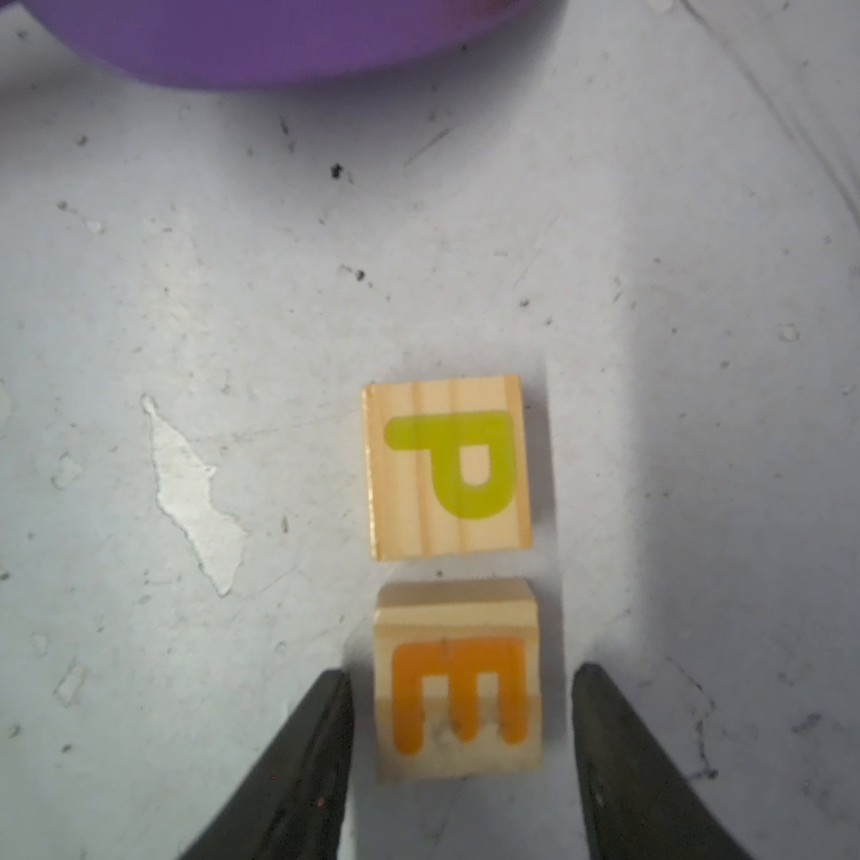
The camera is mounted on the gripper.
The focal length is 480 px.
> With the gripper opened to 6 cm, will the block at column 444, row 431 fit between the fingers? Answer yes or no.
Yes
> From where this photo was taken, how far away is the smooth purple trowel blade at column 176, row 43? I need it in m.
That's 0.072 m.
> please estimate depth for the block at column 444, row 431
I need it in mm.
Approximately 88 mm.
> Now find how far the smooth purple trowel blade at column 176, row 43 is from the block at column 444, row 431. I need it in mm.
It's about 69 mm.
